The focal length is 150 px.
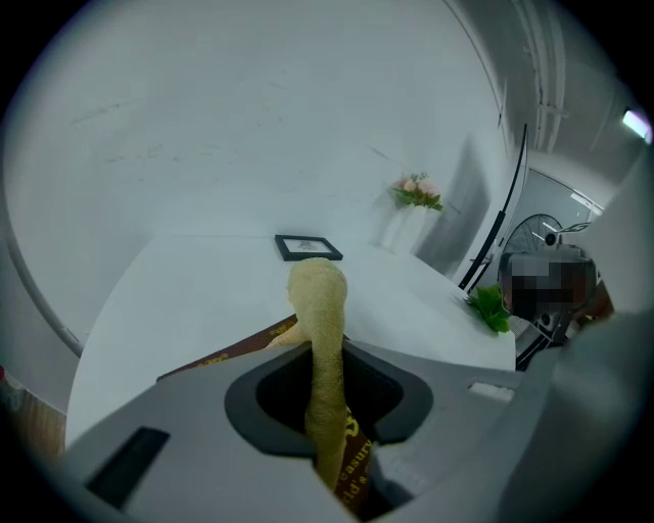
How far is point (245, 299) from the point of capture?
8.36 inches

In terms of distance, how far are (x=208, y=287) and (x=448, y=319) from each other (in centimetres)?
49.2

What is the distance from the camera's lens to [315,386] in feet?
0.284

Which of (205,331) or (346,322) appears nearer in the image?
(205,331)

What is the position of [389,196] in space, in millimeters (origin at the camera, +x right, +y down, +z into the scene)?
(233, -244, 525)

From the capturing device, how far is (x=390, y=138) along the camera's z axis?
39.6cm

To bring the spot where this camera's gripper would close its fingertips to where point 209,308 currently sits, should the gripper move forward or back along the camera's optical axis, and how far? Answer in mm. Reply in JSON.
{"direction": "forward", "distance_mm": 67}

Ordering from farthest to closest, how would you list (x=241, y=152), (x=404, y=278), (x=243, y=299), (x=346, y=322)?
(x=404, y=278) → (x=241, y=152) → (x=346, y=322) → (x=243, y=299)

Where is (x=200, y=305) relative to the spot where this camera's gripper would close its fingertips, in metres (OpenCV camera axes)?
(-0.183, 0.007, 0.065)

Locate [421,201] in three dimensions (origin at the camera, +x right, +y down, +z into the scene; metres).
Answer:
(0.332, -0.213, 0.473)

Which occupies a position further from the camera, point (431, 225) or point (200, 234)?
point (431, 225)

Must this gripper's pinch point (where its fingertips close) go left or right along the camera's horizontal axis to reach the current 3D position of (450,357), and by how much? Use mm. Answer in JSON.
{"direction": "right", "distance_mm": 210}

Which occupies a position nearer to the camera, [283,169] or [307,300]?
[307,300]

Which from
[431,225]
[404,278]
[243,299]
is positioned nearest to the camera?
[243,299]

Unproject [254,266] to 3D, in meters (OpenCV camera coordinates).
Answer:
(-0.141, 0.008, 0.286)

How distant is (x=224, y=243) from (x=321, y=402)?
359mm

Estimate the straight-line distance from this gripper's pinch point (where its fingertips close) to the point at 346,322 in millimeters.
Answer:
131

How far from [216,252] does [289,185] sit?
23.6cm

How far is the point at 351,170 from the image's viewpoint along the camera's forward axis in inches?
16.05

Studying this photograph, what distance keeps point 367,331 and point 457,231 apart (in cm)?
131.8

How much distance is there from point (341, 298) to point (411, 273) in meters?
0.440

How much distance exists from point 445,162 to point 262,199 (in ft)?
2.715

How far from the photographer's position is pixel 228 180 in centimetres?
28.9

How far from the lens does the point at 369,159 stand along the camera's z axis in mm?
411

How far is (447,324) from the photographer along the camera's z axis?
28.3cm

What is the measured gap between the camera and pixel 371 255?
1.622ft

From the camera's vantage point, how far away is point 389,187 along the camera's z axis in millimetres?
501
